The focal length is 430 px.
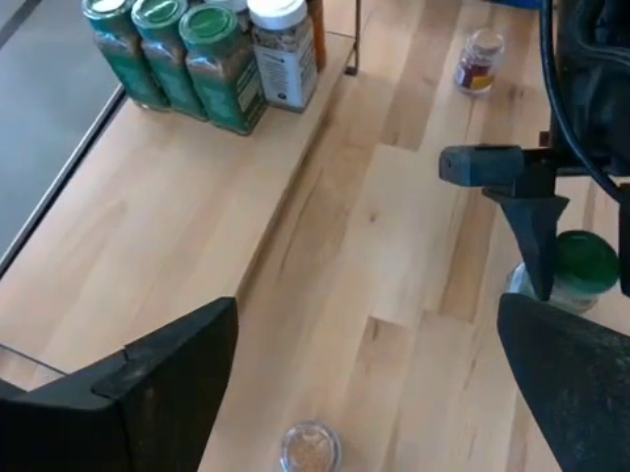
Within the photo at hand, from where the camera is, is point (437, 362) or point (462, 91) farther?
point (462, 91)

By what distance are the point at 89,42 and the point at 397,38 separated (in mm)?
1624

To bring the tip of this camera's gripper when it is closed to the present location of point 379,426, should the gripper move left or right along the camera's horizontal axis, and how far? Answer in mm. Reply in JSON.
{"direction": "right", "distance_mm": 39}

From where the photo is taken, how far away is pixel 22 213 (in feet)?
4.522

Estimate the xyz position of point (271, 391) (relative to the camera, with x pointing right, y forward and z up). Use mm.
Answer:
(-36, 350, -128)

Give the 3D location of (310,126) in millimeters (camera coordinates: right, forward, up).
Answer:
(-4, 408, 105)

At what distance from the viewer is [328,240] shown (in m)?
0.403

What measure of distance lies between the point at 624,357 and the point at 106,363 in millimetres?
84

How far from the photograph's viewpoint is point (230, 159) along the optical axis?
39.7cm

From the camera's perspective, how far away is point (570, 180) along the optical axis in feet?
1.352

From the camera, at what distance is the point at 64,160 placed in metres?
1.452

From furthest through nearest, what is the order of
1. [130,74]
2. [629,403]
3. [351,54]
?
[351,54]
[130,74]
[629,403]

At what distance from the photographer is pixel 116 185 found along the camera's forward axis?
395mm

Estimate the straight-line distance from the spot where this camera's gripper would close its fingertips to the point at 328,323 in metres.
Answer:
0.267

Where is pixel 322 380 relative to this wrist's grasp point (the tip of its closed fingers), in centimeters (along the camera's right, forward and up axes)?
(-0.6, 24.1, -10.0)

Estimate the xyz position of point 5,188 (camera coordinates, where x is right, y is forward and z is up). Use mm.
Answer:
(-1028, 1427, 159)

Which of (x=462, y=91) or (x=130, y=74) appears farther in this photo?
(x=462, y=91)

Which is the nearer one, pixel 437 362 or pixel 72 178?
pixel 437 362

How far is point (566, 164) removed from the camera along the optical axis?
0.789 ft

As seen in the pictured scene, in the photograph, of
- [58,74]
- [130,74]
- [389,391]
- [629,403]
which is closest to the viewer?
[629,403]

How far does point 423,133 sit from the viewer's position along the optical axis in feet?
1.469

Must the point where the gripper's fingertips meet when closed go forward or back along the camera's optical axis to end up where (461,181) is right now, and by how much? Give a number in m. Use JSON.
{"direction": "forward", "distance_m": 0.124}

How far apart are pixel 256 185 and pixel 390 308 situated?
0.530ft

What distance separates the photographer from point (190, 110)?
408 mm

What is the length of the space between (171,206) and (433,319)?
251 mm

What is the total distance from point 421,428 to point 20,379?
33.6 cm

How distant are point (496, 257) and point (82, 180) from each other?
391 millimetres
